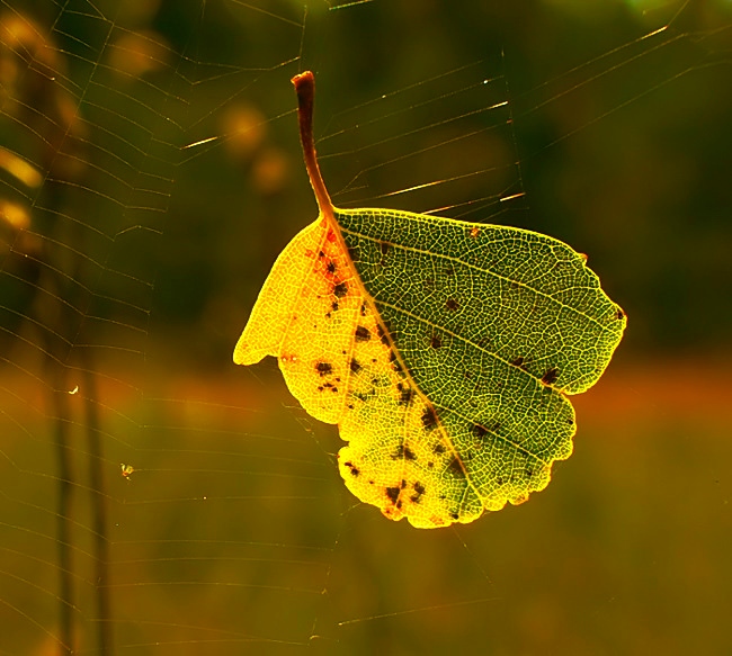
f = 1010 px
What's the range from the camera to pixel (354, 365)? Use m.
About 0.11 m from the camera.
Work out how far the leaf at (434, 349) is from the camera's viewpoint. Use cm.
11 cm from the camera.
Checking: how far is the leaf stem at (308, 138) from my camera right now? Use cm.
Maybe 10 cm.
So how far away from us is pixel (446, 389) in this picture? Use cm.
About 11 cm from the camera.
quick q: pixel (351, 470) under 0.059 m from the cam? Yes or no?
No.
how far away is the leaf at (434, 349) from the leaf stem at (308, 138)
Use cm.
That's roughly 3 cm.
